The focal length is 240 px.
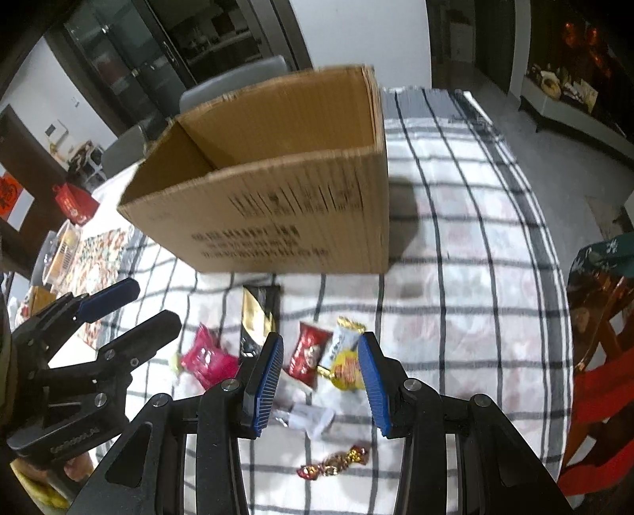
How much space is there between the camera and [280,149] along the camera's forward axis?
0.883 ft

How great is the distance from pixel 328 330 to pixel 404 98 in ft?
1.48

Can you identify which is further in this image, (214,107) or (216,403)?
(214,107)

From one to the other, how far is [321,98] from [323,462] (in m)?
0.34

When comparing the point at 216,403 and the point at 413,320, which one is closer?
the point at 216,403

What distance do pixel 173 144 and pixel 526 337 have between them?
443mm

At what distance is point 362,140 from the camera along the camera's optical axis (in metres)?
0.24

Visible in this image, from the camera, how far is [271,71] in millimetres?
427

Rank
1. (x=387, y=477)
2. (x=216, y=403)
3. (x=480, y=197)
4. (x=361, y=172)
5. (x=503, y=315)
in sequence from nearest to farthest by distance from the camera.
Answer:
(x=216, y=403)
(x=361, y=172)
(x=387, y=477)
(x=503, y=315)
(x=480, y=197)

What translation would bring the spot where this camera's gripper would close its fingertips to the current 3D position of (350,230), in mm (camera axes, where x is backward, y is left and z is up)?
(-37, -20, 66)

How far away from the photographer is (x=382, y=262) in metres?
0.21

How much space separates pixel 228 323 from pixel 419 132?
1.261 ft

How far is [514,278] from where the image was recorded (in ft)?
0.65

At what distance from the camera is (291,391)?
0.21m

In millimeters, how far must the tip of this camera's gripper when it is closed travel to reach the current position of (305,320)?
112

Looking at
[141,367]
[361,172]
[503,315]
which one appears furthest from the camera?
[141,367]

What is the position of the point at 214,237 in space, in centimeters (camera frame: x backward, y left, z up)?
(-19.5, 9.2, 3.1)

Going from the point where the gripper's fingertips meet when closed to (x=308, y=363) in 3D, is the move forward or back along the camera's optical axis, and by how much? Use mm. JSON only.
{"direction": "forward", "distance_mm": 76}

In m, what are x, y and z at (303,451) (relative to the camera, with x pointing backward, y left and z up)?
(-0.186, 0.016, -0.167)

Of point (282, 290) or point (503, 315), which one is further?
point (282, 290)

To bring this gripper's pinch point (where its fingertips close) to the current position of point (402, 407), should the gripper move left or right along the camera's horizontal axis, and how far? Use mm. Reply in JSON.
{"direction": "right", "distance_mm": 27}

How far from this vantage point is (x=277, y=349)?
10.8 cm

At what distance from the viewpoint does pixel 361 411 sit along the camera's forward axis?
7.54 inches

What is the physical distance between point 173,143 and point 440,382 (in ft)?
1.25

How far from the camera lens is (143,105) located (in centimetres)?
109.3

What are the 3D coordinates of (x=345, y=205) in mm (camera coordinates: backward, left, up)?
(-140, -15, 40)

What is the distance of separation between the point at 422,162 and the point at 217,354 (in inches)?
13.51
